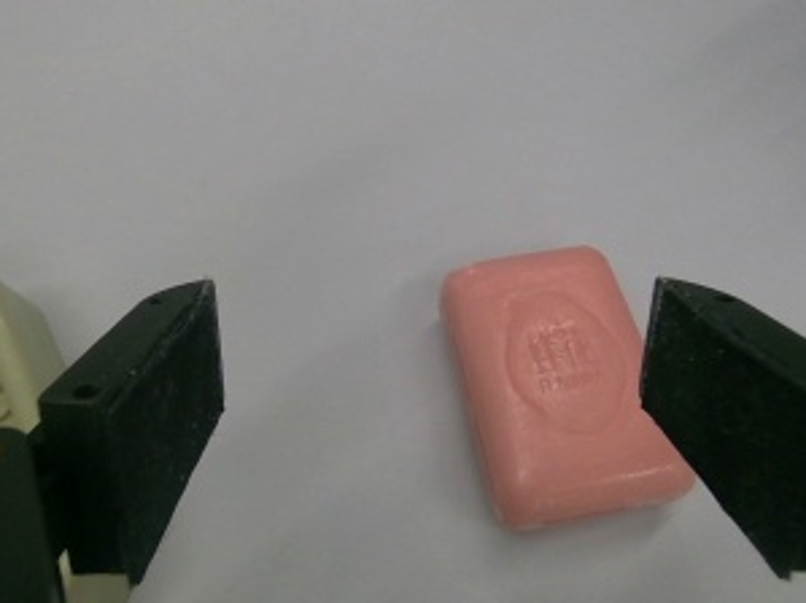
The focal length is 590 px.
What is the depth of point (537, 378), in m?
0.160
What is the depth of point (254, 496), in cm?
17.3
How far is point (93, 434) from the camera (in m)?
0.063
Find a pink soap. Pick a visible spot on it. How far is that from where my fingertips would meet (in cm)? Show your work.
Where the fingertips would meet: at (422, 319), depth ≈ 11.4 cm
Pink soap: at (580, 456), depth ≈ 15.0 cm
Ahead = object depth − fingertip depth = 15.0 − 11.4 = 3.6 cm
Right of the fingertips ≈ 4.4 cm
Down from the fingertips ≈ 3.8 cm
Distance = √(ahead² + right² + down²) = √(3.6² + 4.4² + 3.8²) = 6.8 cm
